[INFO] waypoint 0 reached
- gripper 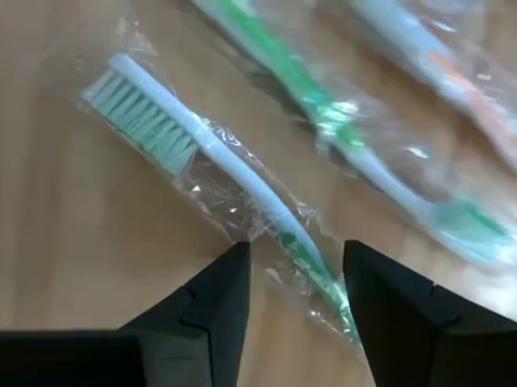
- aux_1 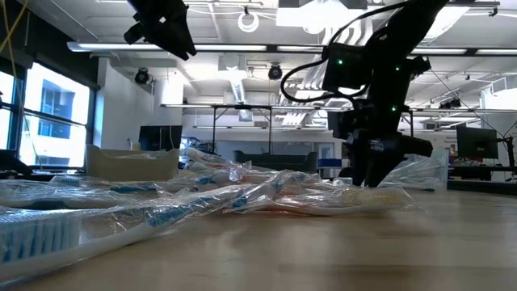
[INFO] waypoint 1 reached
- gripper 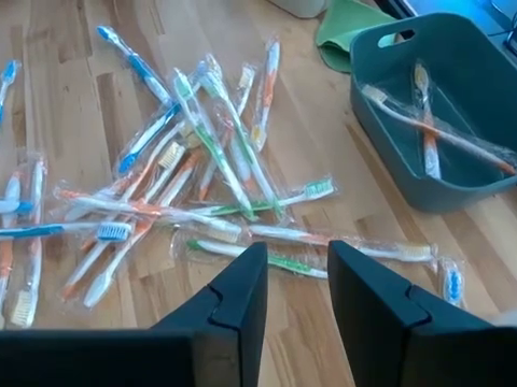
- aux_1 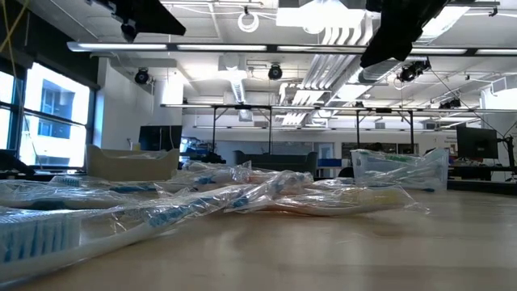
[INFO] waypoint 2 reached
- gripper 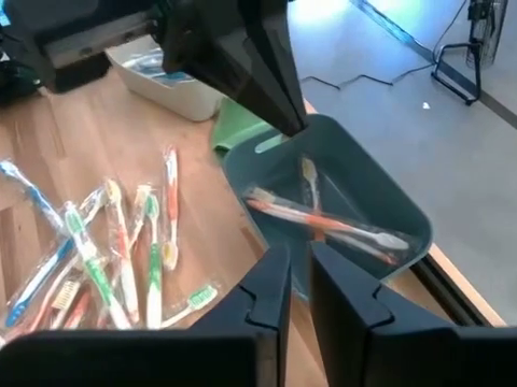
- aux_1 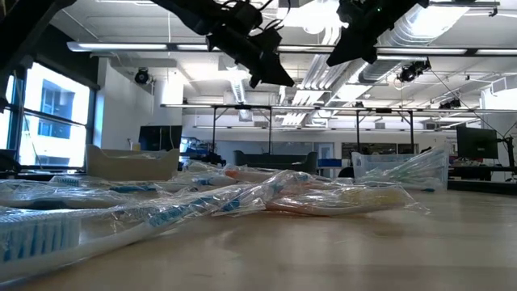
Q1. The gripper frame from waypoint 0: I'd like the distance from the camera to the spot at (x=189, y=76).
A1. 9.8 centimeters

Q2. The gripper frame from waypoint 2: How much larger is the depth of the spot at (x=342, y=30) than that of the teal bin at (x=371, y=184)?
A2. 166.1 centimeters

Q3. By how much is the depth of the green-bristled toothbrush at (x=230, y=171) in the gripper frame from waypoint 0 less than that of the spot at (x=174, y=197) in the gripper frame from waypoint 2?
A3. 34.0 centimeters

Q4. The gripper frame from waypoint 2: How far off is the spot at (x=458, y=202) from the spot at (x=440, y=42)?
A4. 106.1 centimeters

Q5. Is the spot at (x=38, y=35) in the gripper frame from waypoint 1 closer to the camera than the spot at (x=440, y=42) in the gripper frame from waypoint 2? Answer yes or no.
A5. Yes

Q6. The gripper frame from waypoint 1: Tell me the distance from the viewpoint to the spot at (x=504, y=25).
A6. 166.9 centimeters

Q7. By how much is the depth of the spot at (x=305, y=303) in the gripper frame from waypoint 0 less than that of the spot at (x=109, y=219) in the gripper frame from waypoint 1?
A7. 21.9 centimeters

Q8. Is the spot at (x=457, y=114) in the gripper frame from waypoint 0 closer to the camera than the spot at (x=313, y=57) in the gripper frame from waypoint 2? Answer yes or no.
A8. Yes

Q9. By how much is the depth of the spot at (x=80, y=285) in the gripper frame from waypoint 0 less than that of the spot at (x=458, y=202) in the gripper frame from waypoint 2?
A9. 125.2 centimeters

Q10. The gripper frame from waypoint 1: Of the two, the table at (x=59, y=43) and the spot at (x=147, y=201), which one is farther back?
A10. The table at (x=59, y=43)

